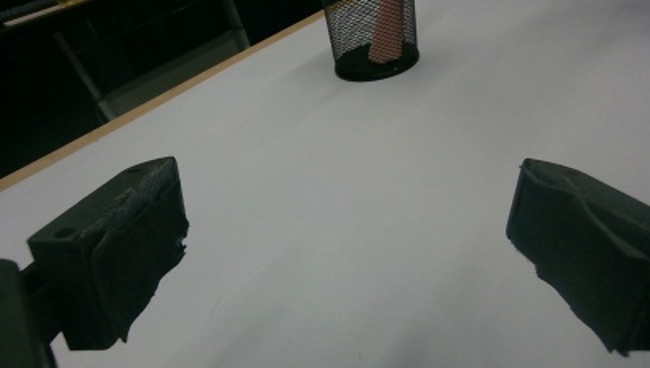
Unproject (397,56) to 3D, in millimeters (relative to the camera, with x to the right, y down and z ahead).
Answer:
(65, -114, 312)

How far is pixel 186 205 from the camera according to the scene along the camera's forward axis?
0.234 m

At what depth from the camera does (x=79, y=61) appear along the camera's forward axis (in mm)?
1369

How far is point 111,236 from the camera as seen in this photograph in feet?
0.212

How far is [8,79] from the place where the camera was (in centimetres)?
124.3

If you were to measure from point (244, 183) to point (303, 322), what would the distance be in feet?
0.388

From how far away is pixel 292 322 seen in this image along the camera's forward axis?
0.149 m

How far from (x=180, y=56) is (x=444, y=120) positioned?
1.789 meters

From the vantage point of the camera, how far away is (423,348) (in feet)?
0.423

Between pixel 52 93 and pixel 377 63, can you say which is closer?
pixel 377 63

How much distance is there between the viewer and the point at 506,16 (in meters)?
0.368

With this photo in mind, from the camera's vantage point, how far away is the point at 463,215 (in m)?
0.174

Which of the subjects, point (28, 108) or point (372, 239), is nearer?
point (372, 239)

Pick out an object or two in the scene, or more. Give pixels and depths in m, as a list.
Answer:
- cup [373,34]: 0.297 m

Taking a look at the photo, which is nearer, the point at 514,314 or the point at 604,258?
the point at 604,258

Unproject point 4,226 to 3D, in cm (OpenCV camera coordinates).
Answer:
(-25.3, 3.3, 26.7)

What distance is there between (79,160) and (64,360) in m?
0.238

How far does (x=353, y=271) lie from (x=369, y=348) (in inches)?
1.46
